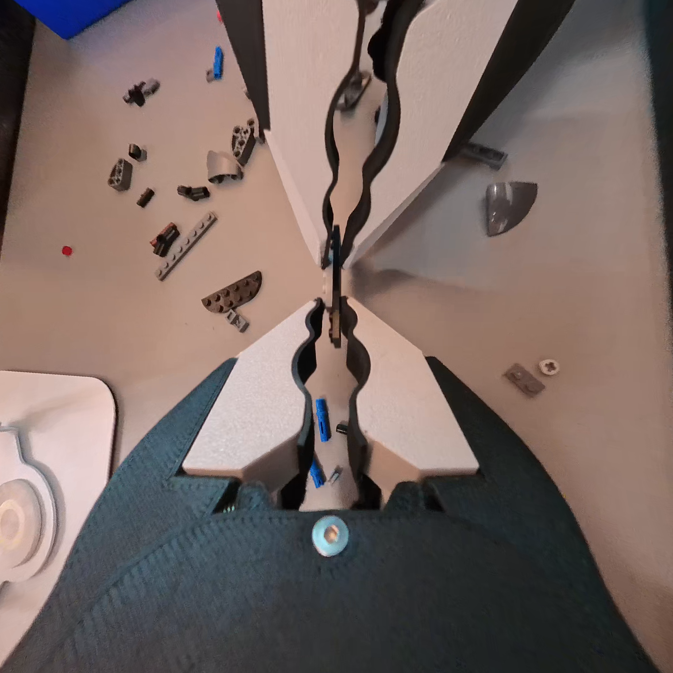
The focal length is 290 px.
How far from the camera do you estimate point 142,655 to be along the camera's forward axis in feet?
0.125

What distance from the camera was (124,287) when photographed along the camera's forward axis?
9.07 inches

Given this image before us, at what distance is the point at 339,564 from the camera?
46 millimetres

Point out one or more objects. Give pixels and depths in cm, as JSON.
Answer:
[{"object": "table", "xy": [475, 322], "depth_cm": 15.6}]

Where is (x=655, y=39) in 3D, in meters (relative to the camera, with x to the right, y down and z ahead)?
(0.154, -0.144, 0.141)

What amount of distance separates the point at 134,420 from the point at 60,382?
0.270ft

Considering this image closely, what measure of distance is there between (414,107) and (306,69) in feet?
0.110

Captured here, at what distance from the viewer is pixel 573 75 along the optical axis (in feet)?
0.501

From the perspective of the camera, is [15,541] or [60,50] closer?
[15,541]

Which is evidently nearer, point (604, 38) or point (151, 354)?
point (604, 38)

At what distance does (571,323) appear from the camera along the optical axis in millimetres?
143

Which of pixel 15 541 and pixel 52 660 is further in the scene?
pixel 15 541

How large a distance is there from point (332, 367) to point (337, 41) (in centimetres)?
13.9

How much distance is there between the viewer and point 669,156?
13.5 cm

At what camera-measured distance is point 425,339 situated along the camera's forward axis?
16.2 centimetres

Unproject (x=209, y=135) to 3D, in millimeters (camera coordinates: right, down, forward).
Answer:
(-97, -154, 220)

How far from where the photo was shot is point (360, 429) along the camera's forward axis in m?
0.072

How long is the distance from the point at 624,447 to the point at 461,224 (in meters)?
0.129
